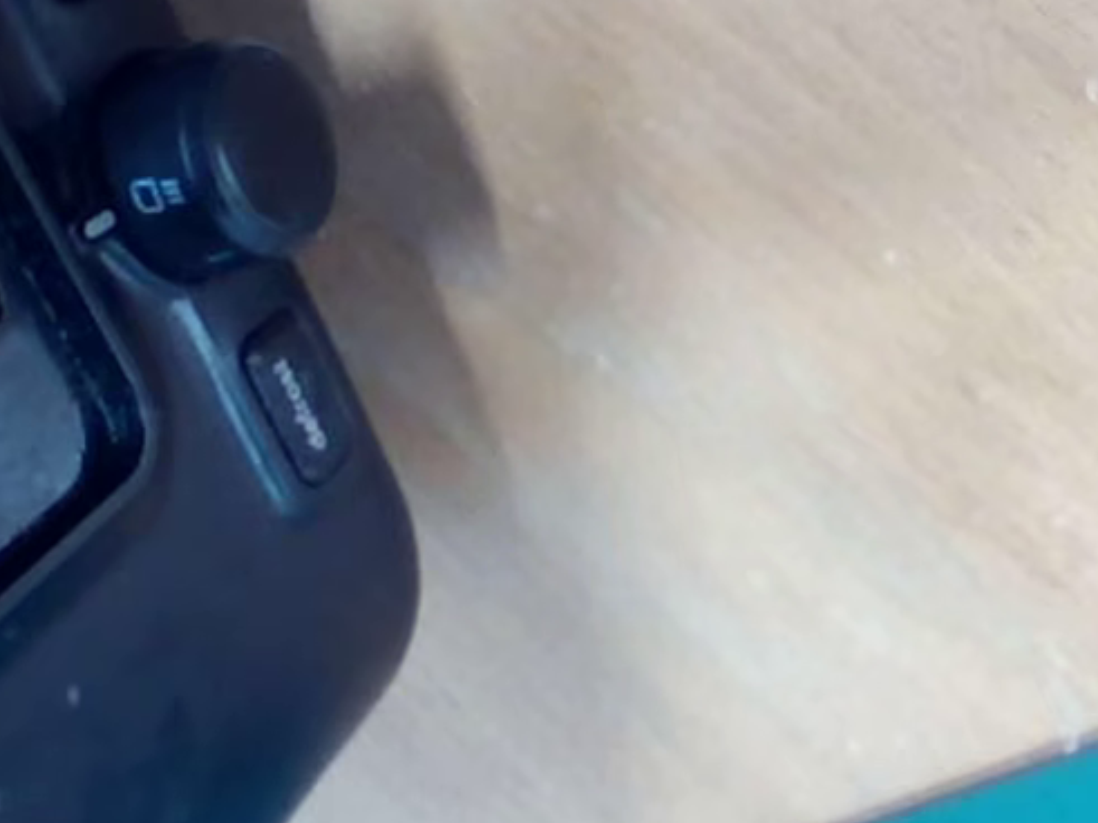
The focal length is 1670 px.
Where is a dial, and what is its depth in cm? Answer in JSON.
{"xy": [204, 162], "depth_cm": 24.3}
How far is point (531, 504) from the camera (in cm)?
34.0
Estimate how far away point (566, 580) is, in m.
0.348
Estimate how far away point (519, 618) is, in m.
0.359
